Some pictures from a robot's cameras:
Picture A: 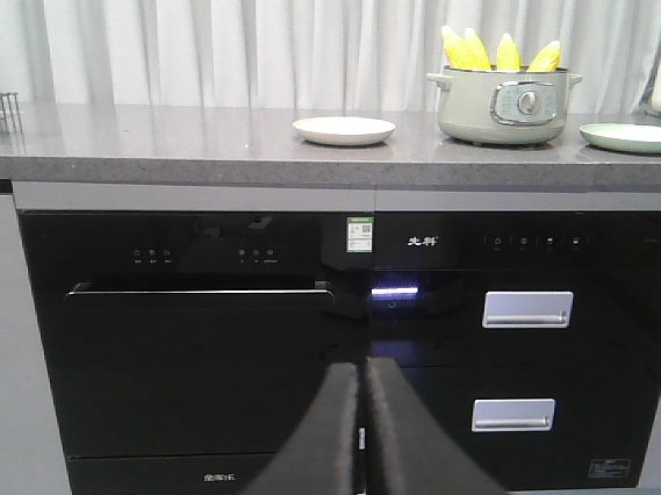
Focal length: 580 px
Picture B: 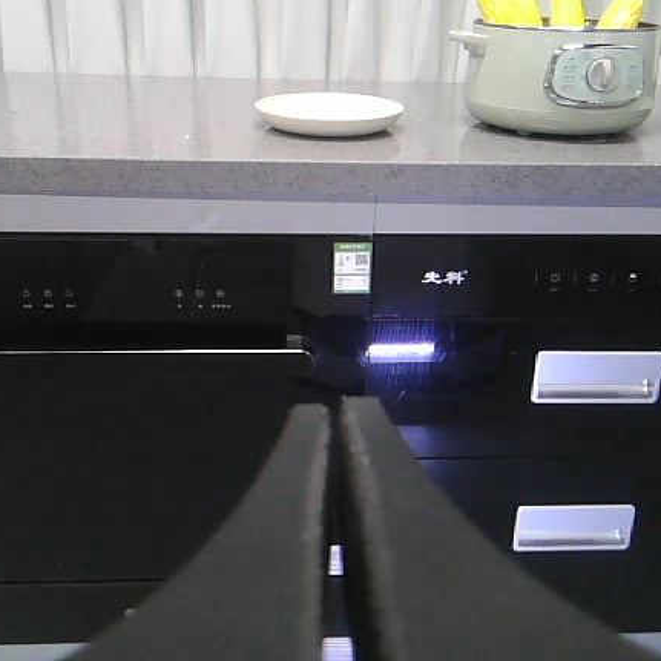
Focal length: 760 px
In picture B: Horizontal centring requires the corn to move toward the left.
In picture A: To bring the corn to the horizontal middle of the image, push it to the left.
